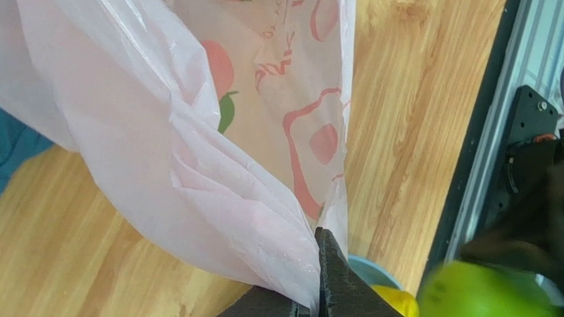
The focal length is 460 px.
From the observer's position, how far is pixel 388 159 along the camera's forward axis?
1.437 feet

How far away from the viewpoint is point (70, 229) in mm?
321

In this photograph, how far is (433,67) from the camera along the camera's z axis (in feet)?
1.556

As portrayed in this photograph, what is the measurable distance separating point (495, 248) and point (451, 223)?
23.2 cm

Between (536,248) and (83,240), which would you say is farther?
(83,240)

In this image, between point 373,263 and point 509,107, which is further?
point 509,107

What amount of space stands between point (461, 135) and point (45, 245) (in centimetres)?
39.5

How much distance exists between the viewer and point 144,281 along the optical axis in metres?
0.336

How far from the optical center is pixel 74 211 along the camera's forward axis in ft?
1.063

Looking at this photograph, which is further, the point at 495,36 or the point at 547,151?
the point at 495,36

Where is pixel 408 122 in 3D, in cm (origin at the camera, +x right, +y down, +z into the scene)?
(12.6, -3.6, 45.3)

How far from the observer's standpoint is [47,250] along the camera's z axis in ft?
1.031

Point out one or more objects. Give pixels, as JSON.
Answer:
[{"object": "bag", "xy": [120, 82]}]

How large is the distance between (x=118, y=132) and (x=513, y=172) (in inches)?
18.12

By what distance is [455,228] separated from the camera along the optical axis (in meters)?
0.468

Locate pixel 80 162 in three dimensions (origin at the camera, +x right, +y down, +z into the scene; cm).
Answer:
(-13.8, 0.3, 32.9)

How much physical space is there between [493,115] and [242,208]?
467 mm

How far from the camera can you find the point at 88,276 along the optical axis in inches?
12.70
